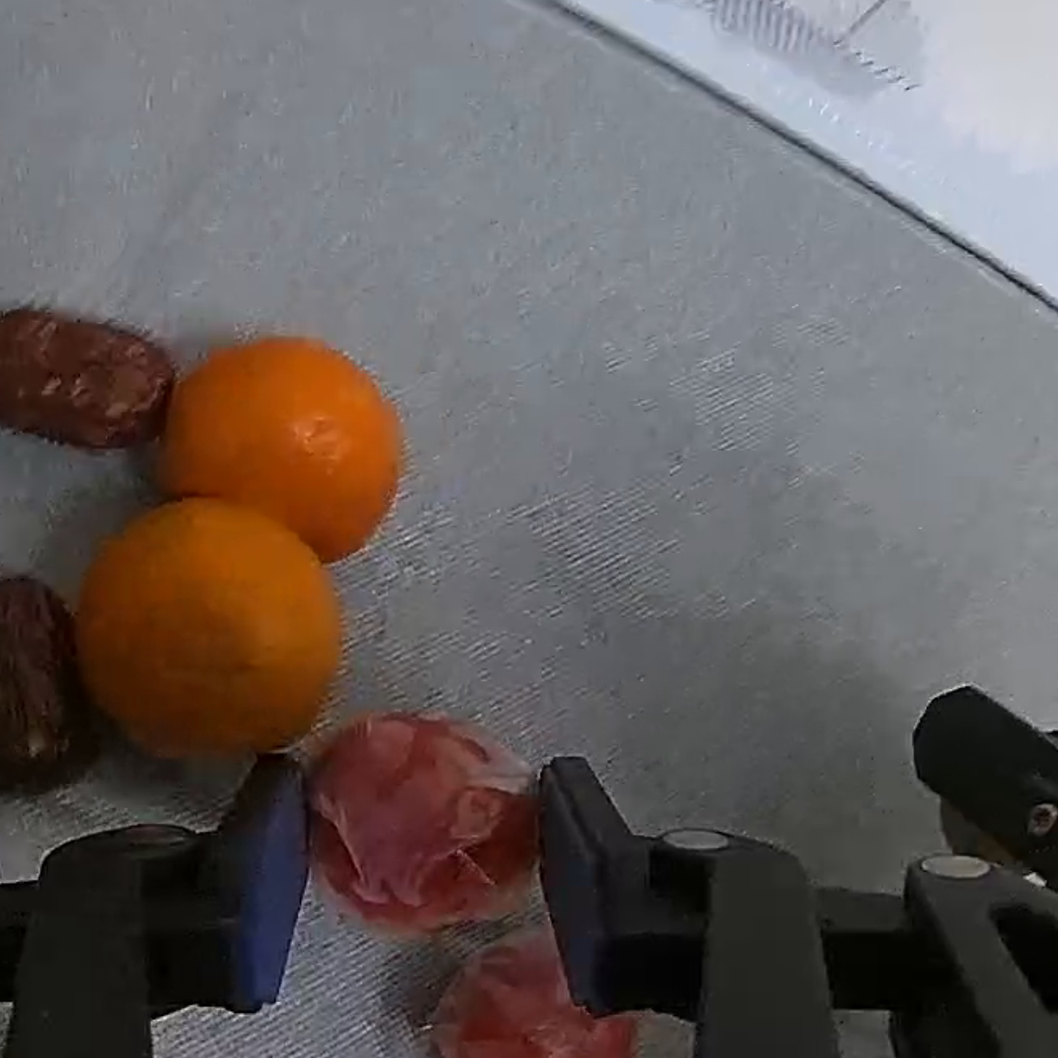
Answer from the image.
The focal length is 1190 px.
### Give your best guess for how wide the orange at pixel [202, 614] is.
around 0.04 meters

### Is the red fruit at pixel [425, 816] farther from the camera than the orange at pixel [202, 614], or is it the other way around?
the orange

